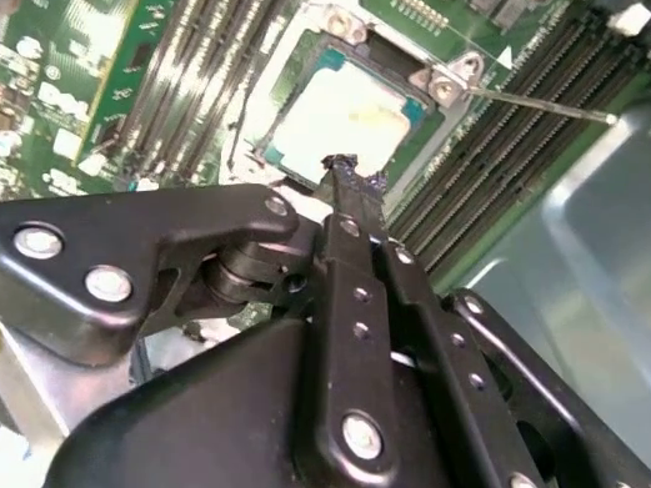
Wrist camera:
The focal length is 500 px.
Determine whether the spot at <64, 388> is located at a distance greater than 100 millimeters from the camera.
nope

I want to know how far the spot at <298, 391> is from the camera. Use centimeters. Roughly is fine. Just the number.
7

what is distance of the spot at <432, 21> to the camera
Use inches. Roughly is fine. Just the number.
7

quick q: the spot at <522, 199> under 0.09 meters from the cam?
nope

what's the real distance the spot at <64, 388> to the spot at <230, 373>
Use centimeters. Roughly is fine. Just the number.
2

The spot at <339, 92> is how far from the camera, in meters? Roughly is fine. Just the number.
0.19

